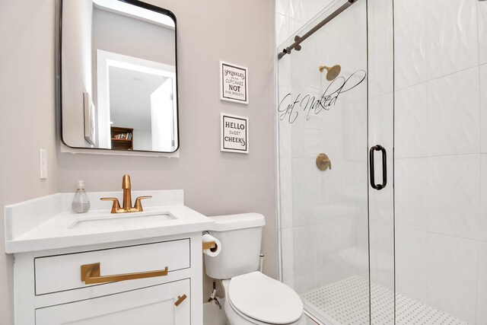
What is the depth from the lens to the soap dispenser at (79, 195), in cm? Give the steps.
Edge pixels: (80, 180), (80, 213)
Real size across the view ~ 15.2 cm
Apparent size = 213 - 180 = 33 px
Focal length ~ 240 px
Depth = focal length * real size / apparent size = 240 * 15.2 / 33 = 110.5 cm
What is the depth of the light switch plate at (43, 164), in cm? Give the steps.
Edge pixels: (43, 149), (43, 179)
Real size across the view ~ 11.5 cm
Apparent size = 179 - 149 = 30 px
Depth = focal length * real size / apparent size = 240 * 11.5 / 30 = 92.0 cm
